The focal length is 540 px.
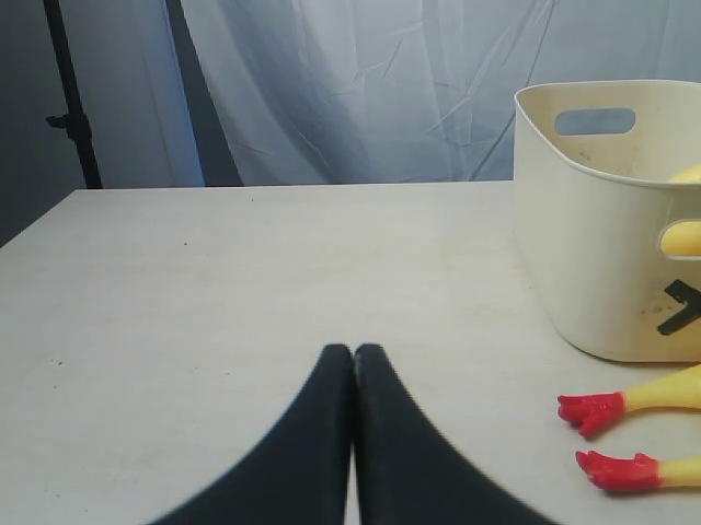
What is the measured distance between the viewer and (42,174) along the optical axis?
109.9cm

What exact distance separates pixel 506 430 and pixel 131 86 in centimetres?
89.6

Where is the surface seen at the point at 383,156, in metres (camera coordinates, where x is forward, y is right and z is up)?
(0.905, 0.060, 0.137)

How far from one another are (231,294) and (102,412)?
153mm

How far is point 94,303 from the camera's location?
0.503 meters

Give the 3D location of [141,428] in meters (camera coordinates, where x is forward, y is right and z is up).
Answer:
(0.370, -0.140, -0.129)

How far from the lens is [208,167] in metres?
1.048

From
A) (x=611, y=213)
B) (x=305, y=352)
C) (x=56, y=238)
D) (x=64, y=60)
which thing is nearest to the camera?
(x=611, y=213)

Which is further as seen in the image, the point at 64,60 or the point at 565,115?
the point at 64,60

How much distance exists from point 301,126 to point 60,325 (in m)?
0.537

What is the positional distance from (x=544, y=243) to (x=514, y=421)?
142 mm

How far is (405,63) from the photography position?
83.7 centimetres

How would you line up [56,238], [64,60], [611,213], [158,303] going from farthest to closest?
1. [64,60]
2. [56,238]
3. [158,303]
4. [611,213]

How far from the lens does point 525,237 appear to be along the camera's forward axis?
0.492 m

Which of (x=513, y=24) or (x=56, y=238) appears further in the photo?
(x=513, y=24)

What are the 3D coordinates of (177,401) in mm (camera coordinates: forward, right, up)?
(390, -123, -118)

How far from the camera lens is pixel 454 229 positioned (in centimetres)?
59.5

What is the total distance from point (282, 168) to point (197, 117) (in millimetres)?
189

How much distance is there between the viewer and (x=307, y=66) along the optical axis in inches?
33.88

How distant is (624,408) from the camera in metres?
0.348

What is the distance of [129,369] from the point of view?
42.2 cm

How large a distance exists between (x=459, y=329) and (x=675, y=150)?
27.7 centimetres

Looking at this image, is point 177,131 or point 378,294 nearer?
point 378,294
